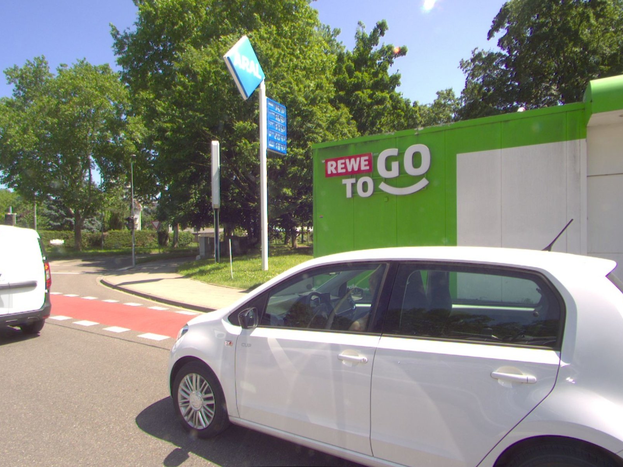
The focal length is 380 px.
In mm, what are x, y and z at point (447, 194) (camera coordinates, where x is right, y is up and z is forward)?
(3007, 826, 8652)

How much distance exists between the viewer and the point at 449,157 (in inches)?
340

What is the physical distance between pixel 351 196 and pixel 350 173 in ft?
1.76

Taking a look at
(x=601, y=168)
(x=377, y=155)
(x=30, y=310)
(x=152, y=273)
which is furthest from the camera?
(x=152, y=273)

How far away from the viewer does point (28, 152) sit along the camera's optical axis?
36010 millimetres

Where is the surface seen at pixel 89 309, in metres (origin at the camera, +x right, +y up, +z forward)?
(-5.10, -1.67, 8.51)

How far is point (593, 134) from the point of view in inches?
299

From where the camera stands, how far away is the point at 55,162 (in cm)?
3788

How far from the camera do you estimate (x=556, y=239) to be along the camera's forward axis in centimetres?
767

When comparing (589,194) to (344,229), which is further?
(344,229)

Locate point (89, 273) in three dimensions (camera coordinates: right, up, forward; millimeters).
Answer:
(-11108, -1938, 18556)

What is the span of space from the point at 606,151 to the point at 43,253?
1018 cm

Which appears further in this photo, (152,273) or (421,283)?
(152,273)

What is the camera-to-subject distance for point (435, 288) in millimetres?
2681

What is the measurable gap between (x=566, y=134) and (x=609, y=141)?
72 centimetres

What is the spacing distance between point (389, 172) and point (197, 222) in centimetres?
1967

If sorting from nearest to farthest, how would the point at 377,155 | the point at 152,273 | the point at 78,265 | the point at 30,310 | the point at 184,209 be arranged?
the point at 30,310 → the point at 377,155 → the point at 152,273 → the point at 184,209 → the point at 78,265

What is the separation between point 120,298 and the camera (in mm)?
10293

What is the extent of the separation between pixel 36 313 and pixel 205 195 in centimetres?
1831

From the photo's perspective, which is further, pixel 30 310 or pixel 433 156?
pixel 433 156

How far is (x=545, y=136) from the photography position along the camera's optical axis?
7776mm

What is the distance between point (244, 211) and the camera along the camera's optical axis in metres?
26.9

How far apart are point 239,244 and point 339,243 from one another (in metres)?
19.8
